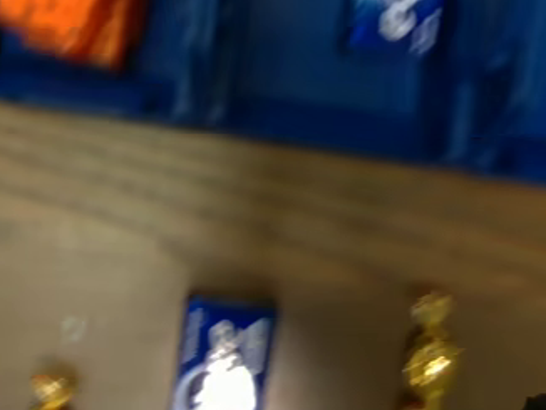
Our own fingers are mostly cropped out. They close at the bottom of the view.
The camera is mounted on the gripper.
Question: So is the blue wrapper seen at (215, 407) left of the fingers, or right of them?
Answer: Looks like left.

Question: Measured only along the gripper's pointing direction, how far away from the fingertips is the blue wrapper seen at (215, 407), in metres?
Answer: Roughly 0.086 m.

